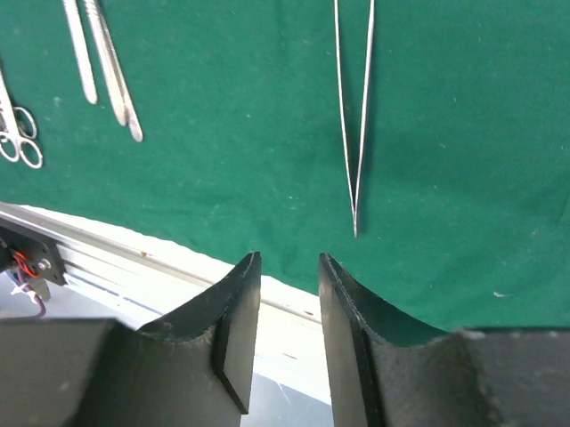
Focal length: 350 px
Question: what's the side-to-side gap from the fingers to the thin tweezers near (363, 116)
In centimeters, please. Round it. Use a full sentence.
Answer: Compared with the fingertips, the thin tweezers near (363, 116) sits off to the side by 4 centimeters to the right.

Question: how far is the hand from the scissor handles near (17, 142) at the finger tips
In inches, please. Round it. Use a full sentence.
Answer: Right now, the scissor handles near (17, 142) is 12 inches from the gripper tips.

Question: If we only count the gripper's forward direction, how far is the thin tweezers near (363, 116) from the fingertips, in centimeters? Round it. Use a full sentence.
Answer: Measured along the approach axis, the fingertips are short of the thin tweezers near (363, 116) by 8 centimeters.

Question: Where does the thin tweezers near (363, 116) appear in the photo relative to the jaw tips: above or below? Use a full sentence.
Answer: In the photo, the thin tweezers near (363, 116) is above the jaw tips.

